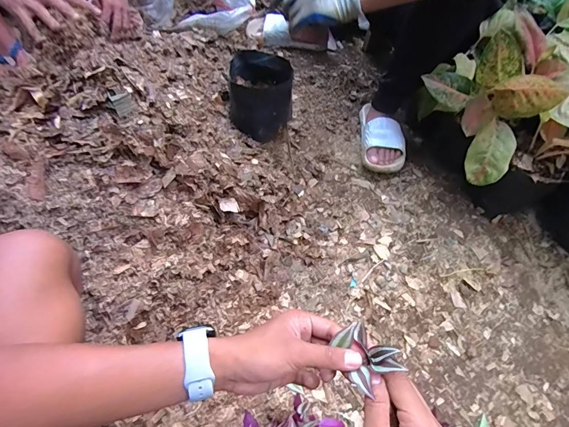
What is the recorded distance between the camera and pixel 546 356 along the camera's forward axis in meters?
0.687

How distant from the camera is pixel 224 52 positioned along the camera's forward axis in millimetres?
1061

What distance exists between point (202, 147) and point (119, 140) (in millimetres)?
155

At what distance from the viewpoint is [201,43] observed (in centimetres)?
101.3

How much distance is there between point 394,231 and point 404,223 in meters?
0.037

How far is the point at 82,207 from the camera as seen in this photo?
54.5cm

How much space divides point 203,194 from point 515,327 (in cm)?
71.5

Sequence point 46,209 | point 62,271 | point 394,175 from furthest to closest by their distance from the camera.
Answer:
point 394,175
point 46,209
point 62,271

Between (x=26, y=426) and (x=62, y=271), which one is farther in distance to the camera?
(x=62, y=271)

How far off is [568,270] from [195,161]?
3.009 feet

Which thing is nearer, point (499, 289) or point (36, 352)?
point (36, 352)

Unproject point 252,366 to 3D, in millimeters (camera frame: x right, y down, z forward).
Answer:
(-31, 147, 321)

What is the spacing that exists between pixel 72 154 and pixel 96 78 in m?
0.136

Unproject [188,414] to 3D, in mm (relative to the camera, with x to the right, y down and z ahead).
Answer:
(-161, 335, 557)

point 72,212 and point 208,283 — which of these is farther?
point 208,283

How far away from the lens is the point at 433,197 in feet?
2.888

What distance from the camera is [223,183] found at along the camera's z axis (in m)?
0.686

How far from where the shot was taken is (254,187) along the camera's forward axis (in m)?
0.757

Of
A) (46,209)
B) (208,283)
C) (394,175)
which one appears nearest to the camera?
(46,209)

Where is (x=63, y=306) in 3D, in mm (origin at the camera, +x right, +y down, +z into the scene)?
(-254, 107, 384)

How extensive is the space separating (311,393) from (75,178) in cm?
56.0

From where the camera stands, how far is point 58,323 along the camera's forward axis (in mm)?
376

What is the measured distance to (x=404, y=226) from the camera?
830 millimetres
